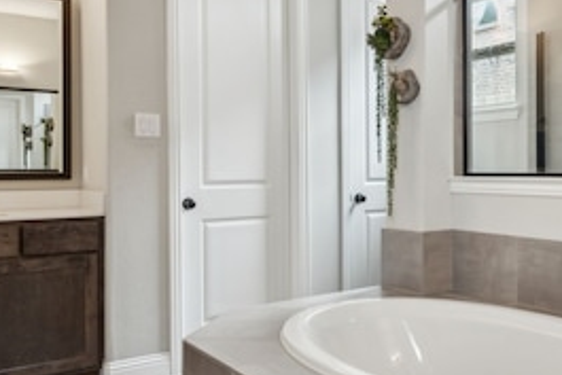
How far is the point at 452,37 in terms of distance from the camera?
2546 mm

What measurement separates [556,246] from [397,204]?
29.6 inches

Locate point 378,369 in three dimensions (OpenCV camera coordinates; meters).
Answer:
(0.34, 0.62, 2.12)

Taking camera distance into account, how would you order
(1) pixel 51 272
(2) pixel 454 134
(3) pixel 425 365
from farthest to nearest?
(1) pixel 51 272, (2) pixel 454 134, (3) pixel 425 365

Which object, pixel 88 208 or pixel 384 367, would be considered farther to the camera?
pixel 88 208

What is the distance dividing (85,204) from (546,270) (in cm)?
233

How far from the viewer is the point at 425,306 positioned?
2.16m

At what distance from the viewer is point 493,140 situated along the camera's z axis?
247 cm

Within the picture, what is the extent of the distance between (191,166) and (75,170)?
612mm

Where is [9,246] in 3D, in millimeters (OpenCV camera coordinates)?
(-1124, 254, 3014)

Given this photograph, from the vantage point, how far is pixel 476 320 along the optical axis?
200cm

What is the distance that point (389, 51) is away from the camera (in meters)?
2.65

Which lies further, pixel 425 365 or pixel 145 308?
pixel 145 308

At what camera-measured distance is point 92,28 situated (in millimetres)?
3328

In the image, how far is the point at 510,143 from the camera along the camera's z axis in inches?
94.1

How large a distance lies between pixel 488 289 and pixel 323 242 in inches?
54.0

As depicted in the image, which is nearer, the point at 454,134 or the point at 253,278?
the point at 454,134

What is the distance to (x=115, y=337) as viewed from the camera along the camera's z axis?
3.17 m

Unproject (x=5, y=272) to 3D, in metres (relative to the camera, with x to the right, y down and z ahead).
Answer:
(-1.14, 0.36, 3.01)

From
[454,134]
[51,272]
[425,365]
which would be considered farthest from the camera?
[51,272]

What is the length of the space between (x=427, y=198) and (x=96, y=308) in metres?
1.64

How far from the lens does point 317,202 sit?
362 cm

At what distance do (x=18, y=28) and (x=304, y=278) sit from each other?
1912 mm
